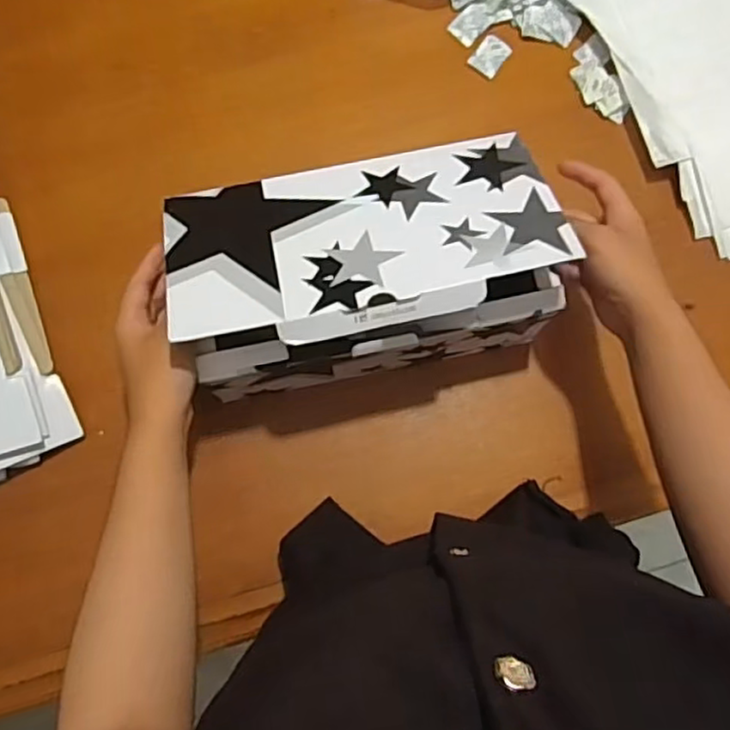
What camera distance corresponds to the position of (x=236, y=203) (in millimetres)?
501

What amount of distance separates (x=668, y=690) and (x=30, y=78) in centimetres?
68.3

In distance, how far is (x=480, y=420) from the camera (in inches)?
22.76

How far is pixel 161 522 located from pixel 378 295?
20.1 centimetres

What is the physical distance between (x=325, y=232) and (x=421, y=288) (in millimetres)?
88

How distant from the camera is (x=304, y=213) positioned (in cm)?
49.2

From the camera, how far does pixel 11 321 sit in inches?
21.98

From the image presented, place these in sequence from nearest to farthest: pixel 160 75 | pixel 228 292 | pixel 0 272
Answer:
pixel 228 292 < pixel 0 272 < pixel 160 75

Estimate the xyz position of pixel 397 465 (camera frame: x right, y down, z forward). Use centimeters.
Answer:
(2.8, 8.7, 57.7)

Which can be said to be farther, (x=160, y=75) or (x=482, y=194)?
(x=160, y=75)

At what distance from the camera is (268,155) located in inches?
24.88

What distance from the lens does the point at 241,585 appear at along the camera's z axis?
0.560 metres

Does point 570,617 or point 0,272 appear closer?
point 570,617

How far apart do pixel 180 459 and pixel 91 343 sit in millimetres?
190

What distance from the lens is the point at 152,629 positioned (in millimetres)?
393

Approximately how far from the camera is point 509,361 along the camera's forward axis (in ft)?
1.921

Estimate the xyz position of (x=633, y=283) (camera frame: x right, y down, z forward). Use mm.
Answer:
(180, -55, 451)

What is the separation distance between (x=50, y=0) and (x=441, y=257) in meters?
0.488

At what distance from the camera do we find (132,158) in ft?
2.044

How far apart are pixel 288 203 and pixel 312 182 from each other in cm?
2.6

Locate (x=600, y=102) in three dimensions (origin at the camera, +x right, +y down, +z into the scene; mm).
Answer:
(223, -248, 635)

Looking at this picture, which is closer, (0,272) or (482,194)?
(482,194)

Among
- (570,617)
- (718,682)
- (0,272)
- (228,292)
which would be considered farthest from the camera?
(0,272)
